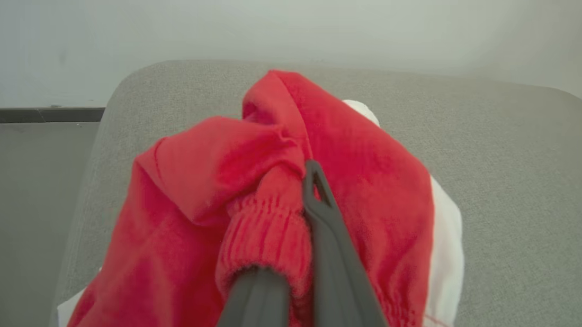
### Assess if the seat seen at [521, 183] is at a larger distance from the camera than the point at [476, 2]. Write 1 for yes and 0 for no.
0

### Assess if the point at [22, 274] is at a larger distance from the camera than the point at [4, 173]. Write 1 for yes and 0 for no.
0

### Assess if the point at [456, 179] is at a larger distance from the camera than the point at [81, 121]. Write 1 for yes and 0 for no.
0

